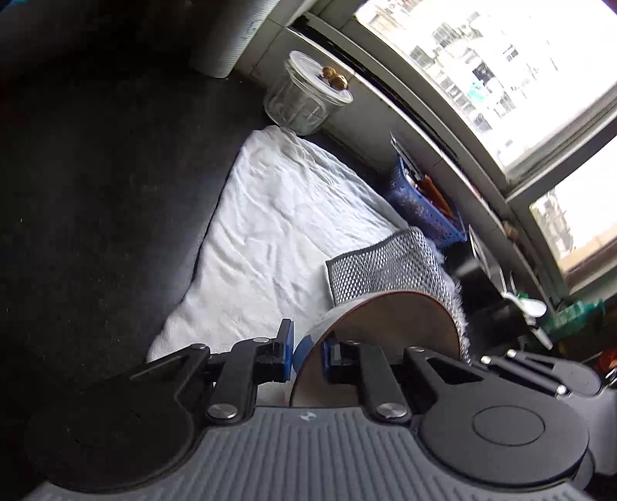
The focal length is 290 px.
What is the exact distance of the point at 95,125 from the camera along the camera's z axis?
0.178 m

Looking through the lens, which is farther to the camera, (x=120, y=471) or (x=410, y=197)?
(x=410, y=197)

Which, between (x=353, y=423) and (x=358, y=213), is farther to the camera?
(x=358, y=213)

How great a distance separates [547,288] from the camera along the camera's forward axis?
0.637 meters

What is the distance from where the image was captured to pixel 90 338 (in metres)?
0.119

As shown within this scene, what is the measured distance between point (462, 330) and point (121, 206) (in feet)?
1.407

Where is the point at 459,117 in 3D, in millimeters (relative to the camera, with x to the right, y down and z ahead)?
(292, -268, 449)

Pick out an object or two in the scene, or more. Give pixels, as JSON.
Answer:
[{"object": "bowl", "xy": [389, 339]}]

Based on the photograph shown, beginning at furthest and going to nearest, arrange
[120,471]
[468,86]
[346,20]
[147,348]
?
[468,86]
[346,20]
[147,348]
[120,471]

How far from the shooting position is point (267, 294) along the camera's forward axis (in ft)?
0.688

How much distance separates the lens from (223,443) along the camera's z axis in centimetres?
4.9

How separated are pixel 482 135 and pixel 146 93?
1.947 feet

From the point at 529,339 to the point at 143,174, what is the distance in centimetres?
92.2

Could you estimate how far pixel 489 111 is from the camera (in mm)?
441

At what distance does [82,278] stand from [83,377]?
0.058 meters

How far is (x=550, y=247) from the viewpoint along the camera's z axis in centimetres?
55.8

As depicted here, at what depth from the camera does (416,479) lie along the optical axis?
0.126 feet

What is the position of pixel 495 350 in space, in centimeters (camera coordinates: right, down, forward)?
(35.0, 17.3, 43.2)
